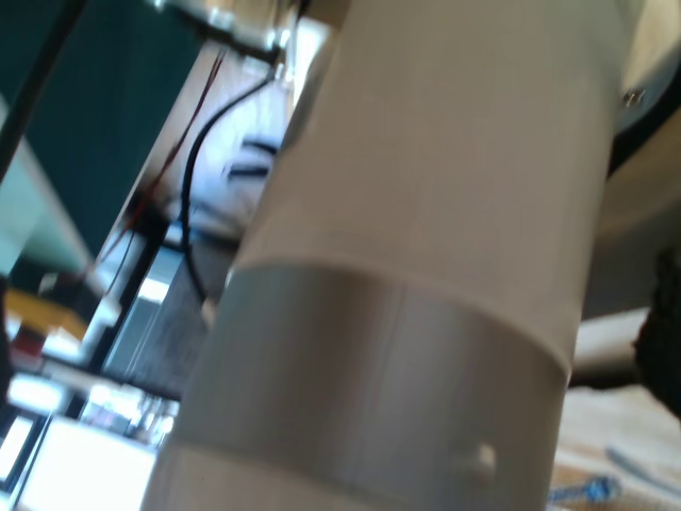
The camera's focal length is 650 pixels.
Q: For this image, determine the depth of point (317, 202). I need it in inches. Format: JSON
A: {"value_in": 5.6}
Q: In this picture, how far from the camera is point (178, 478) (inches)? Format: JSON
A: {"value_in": 5.0}
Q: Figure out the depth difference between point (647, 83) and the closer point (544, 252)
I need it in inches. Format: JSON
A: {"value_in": 2.8}
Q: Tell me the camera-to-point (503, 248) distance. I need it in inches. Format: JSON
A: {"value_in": 5.3}
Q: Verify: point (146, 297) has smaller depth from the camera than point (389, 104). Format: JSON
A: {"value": false}
